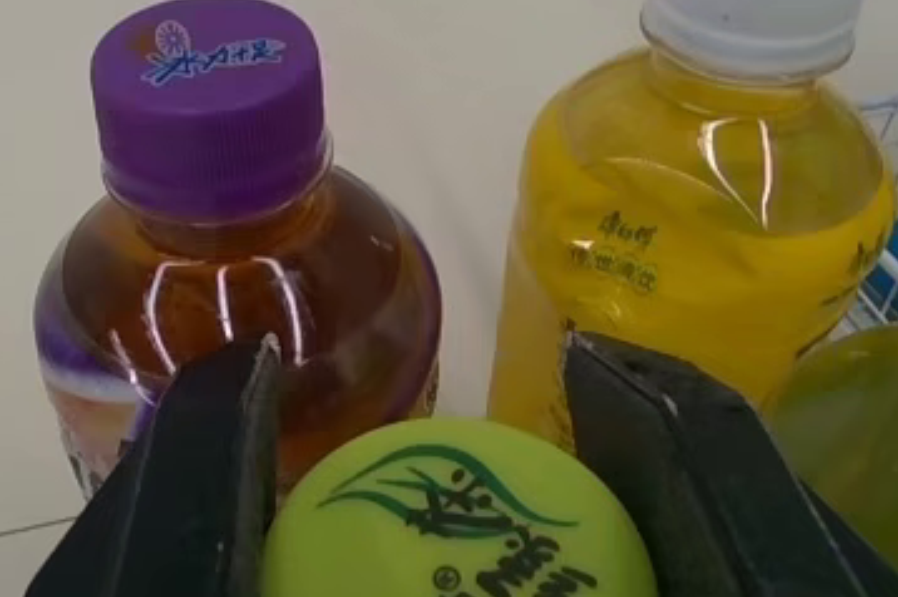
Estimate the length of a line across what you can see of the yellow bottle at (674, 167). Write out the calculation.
Actual span ≈ 6.0 cm
Edge pixels: (527, 142), (895, 205)
Span in pixels = sqrt((895 - 527)^2 + (205 - 142)^2) = 373 px
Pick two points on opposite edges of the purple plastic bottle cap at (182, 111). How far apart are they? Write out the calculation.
Actual span ≈ 2.8 cm
Edge pixels: (98, 121), (322, 96)
Span in pixels = sqrt((322 - 98)^2 + (121 - 96)^2) = 225 px
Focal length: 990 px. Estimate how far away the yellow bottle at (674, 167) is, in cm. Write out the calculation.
Depth = focal length * actual span / span in pixels = 990 * 6.0 / 373 = 15.9 cm
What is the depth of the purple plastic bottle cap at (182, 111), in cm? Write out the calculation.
Depth = focal length * actual span / span in pixels = 990 * 2.8 / 225 = 12.3 cm
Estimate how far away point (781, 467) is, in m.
0.072
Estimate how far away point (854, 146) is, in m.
0.152
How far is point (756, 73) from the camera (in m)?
0.145
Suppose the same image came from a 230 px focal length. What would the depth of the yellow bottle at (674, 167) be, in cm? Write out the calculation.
Depth = focal length * actual span / span in pixels = 230 * 6.0 / 373 = 3.7 cm
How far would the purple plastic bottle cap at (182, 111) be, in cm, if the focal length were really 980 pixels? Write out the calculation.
Depth = focal length * actual span / span in pixels = 980 * 2.8 / 225 = 12.2 cm
